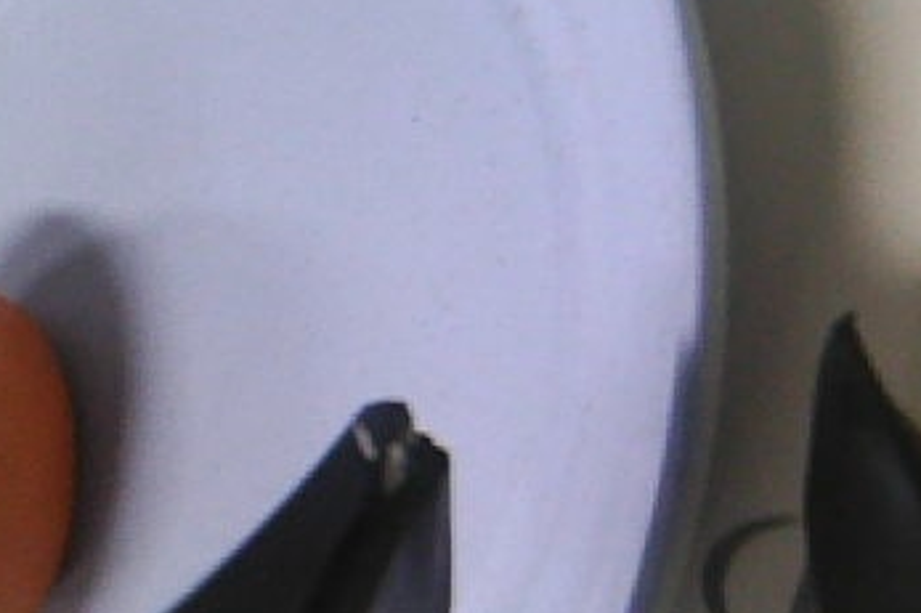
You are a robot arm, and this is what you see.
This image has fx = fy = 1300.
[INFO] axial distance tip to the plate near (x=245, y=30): 117 millimeters
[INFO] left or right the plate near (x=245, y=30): left
